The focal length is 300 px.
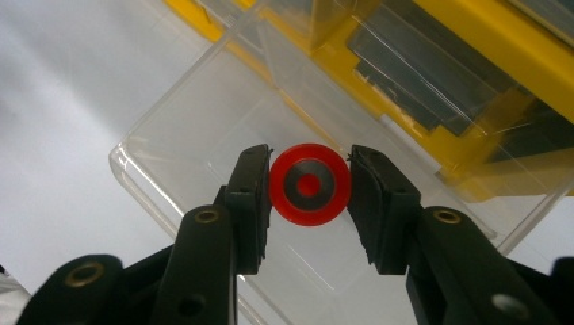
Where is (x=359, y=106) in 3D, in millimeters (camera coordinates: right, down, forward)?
(47, -36, 188)

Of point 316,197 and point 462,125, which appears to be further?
point 462,125

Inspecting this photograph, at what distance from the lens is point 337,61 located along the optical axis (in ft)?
0.605

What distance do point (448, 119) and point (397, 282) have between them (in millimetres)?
176

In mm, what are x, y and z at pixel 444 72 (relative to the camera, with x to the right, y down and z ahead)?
(95, -54, 176)

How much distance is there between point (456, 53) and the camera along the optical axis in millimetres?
175

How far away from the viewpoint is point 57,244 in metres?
0.289

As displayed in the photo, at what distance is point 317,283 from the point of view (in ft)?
0.924

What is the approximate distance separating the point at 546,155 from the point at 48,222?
15.33 inches

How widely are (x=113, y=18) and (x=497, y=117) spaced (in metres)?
0.370

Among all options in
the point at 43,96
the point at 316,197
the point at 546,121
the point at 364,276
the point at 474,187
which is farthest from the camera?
the point at 43,96

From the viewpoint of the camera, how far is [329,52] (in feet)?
0.606

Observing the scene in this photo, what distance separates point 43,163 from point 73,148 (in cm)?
3.3

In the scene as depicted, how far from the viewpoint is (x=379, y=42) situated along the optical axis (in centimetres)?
18.1

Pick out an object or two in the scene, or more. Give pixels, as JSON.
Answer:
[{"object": "grey ring", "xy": [310, 184]}]

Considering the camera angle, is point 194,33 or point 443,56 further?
point 194,33

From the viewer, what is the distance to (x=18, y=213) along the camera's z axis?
0.293 m

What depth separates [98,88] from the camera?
0.309m
